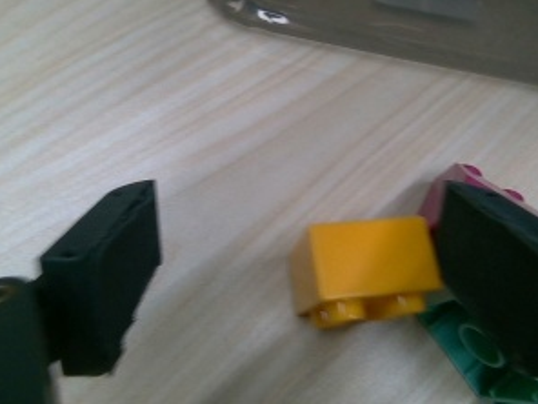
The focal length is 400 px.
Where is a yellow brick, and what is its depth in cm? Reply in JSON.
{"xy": [368, 262], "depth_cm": 9.8}
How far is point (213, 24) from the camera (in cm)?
16.5
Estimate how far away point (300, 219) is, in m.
0.13
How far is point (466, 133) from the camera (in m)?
0.16
